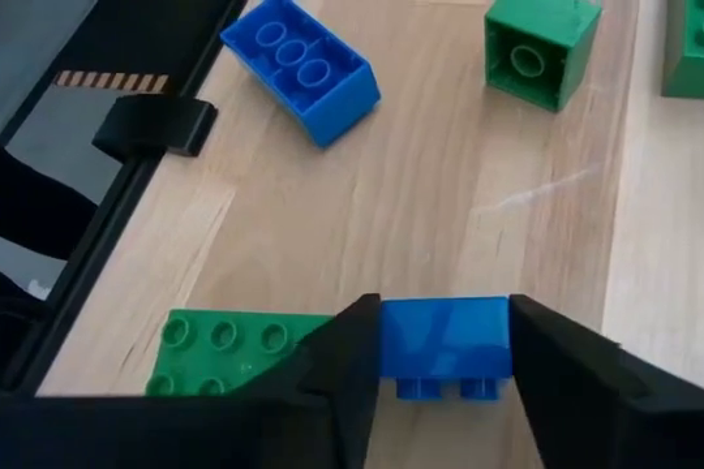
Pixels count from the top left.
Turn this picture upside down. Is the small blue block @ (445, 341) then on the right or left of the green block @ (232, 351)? left
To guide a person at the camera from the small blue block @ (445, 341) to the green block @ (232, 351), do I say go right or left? left
